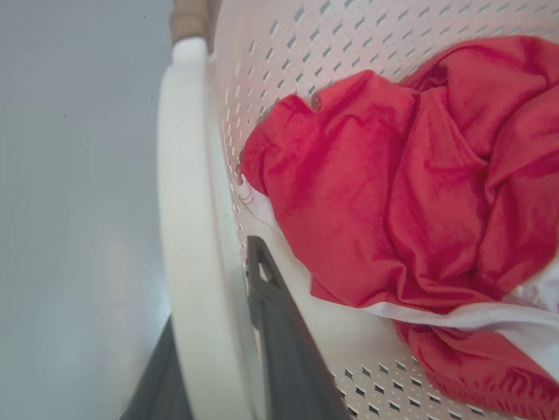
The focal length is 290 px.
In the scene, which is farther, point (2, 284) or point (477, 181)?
point (2, 284)

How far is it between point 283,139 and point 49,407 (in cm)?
40.2

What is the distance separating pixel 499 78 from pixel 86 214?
1.412 ft

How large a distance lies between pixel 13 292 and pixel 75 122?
0.775 ft

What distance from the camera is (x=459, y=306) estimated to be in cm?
18.6

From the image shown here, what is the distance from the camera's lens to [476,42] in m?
0.199

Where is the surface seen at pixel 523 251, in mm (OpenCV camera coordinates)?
(139, 24, 180)

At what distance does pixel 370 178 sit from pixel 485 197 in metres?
0.070

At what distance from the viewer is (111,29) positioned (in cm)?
37.5

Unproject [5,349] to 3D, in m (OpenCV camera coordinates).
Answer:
(-0.351, 0.179, 0.312)

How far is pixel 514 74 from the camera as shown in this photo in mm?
196

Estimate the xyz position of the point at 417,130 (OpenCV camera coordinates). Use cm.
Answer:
(8.7, -5.1, 19.9)

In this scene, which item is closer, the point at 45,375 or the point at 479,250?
the point at 479,250

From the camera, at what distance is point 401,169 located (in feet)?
0.664

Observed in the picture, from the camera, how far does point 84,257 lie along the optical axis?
1.141ft

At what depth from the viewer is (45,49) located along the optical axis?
1.145 ft

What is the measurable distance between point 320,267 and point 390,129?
105mm

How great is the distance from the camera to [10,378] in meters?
0.302

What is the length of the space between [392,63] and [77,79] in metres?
0.383

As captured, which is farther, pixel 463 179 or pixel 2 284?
pixel 2 284

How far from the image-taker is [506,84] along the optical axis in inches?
7.67
